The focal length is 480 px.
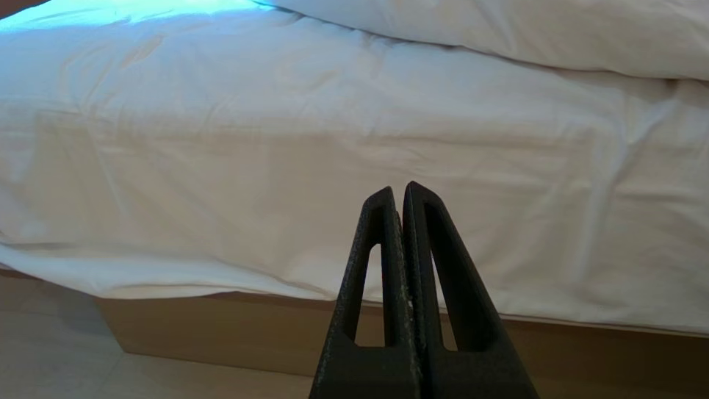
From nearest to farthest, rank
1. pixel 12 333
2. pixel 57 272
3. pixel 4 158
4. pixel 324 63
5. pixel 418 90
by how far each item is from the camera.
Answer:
pixel 418 90 → pixel 324 63 → pixel 4 158 → pixel 57 272 → pixel 12 333

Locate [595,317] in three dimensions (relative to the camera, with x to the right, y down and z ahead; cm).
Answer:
(27.0, 13.2, 53.2)

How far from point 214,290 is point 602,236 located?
1.496 ft

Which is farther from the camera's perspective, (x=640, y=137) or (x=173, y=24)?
(x=173, y=24)

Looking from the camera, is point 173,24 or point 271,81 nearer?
point 271,81

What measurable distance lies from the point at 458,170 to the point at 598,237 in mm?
159

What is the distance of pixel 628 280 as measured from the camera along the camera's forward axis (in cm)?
50.4

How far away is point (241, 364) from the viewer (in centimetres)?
87.2

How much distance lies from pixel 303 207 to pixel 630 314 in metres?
0.381

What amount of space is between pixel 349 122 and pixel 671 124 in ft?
0.986

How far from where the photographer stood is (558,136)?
45.9cm

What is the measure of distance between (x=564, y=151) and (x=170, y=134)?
41.3cm

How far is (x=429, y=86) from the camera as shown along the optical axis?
0.502 metres

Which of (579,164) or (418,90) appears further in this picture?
(418,90)

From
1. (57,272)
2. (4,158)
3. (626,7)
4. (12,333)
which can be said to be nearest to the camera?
(626,7)

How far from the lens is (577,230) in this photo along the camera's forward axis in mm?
490

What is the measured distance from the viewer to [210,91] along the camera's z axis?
53.7cm

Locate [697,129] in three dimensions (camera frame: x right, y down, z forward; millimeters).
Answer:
(310, -63, 434)

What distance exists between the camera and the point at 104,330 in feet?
3.201

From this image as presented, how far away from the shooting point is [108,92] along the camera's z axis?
558mm

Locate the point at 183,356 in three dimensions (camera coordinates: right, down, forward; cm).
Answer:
(-32.3, 29.6, 89.3)

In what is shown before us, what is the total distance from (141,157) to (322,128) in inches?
8.73

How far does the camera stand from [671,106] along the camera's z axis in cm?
44.4
